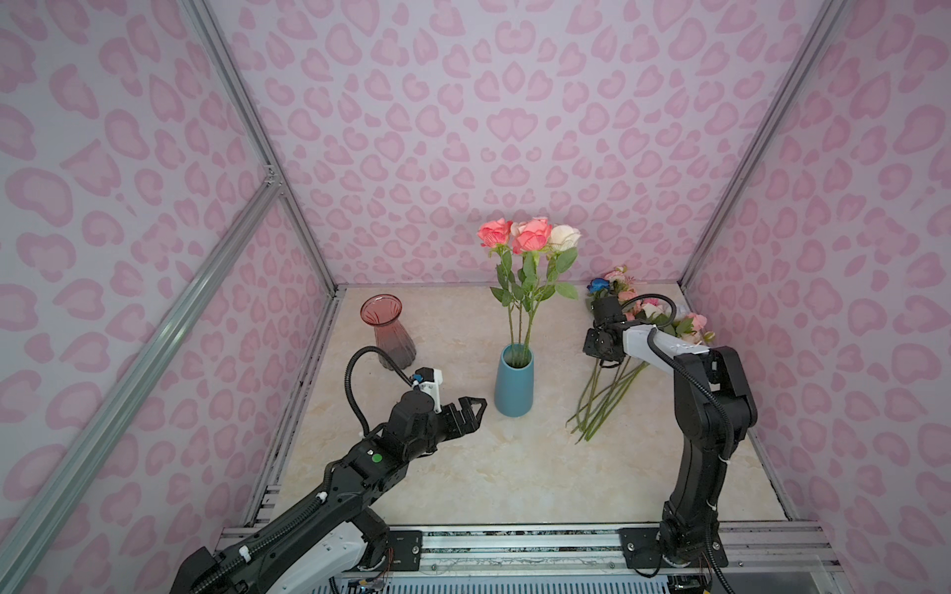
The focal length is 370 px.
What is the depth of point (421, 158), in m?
0.944
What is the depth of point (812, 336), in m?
0.799
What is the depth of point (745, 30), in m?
0.745
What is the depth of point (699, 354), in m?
0.577
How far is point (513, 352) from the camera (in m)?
0.820
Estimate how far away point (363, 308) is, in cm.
89.8
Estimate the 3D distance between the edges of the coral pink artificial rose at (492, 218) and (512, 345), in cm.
27.0
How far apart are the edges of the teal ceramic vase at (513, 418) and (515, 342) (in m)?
0.230
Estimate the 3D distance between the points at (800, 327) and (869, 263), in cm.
19.4
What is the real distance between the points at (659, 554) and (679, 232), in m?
0.854
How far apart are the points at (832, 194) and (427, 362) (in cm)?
98.2
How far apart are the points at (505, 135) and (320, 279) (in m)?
0.737
